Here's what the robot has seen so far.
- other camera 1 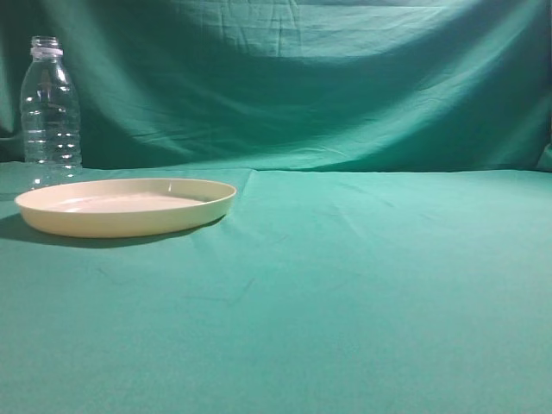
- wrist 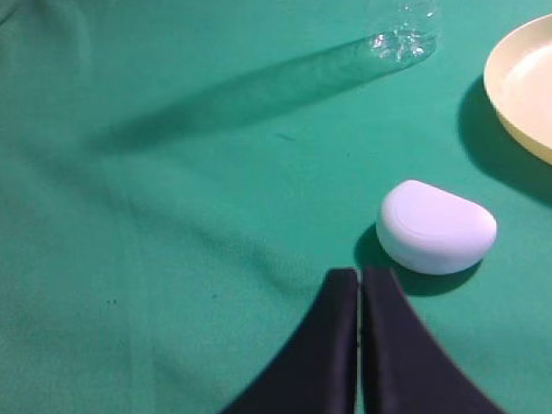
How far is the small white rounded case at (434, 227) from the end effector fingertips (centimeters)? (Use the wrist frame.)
Approx. 15.5 centimetres
